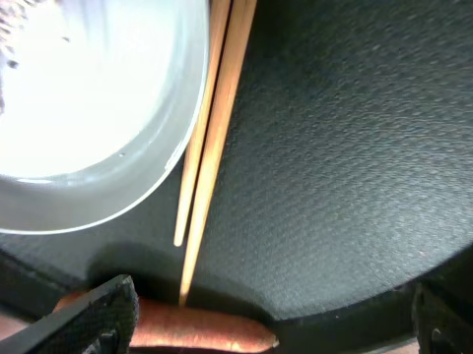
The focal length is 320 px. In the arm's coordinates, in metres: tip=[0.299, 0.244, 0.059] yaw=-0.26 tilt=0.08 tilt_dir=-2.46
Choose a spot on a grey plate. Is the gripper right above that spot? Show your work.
Grey plate: at (63, 203)
Spot straight below the gripper: (277, 184)
Error right in the image ≈ -0.110 m
Error up in the image ≈ -0.015 m
Image right, in the arm's axes = (cos(yaw), sin(yaw)) = (cos(-0.26), sin(-0.26)) = (0.966, -0.257)
Image up, in the arm's axes = (-sin(yaw), cos(yaw)) = (0.257, 0.966)
Move = error right × image right + error up × image up = -0.110 × (0.966, -0.257) + (-0.015) × (0.257, 0.966) = (-0.110, 0.014) m
New position = tip + move = (0.299, 0.244) + (-0.110, 0.014) = (0.189, 0.258) m
Distance to move = √((-0.110)² + 0.014²) = 0.111 m
Lined up (within 0.02 m)? 0.111 ≥ 0.02, so no
